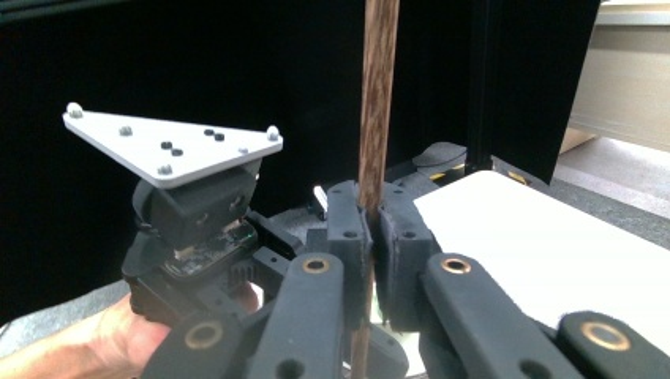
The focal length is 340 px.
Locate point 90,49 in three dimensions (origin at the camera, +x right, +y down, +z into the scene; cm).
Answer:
(-64.6, -36.9, 90.5)

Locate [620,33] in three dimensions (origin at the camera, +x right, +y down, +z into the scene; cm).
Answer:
(105.6, -57.0, 125.9)

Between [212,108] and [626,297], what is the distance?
1115 mm

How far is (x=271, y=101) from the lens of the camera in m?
1.221

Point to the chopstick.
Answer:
(378, 95)

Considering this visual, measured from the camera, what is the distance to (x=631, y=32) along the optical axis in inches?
48.36

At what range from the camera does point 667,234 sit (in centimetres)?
126.5

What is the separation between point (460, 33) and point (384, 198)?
160.1 centimetres

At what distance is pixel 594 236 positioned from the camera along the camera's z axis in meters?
0.434

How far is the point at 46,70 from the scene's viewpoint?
34.70 inches

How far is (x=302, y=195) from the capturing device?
1462 mm

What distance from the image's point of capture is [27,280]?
1.097 meters

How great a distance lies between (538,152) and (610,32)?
503 millimetres

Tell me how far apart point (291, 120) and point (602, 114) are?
1282 millimetres

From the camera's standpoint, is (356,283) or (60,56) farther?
(60,56)

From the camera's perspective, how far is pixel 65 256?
1.115 m

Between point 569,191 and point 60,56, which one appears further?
point 569,191

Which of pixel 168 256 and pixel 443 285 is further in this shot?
pixel 168 256
